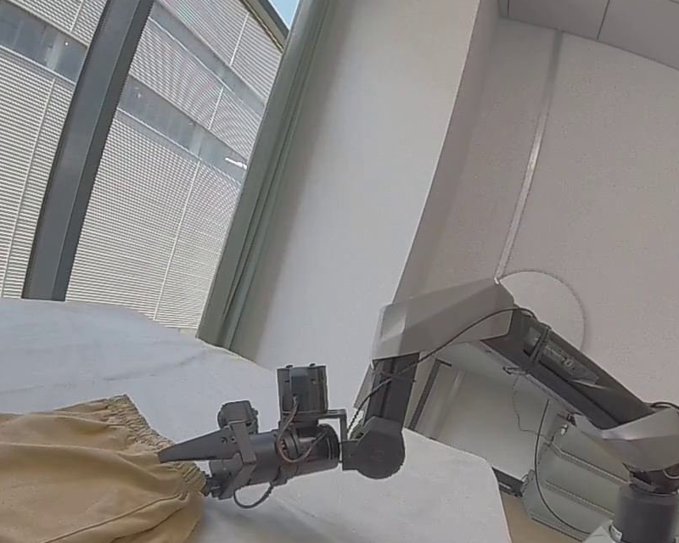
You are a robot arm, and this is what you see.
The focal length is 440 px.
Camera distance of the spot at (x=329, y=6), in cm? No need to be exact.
243 cm

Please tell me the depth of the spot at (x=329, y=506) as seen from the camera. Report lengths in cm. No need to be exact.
55 cm

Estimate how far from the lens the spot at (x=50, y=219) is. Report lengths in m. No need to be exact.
1.34 m

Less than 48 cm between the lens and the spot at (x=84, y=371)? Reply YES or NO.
NO

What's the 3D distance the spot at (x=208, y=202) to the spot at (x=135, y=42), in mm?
869 mm

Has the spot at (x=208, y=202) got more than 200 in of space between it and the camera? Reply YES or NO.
NO

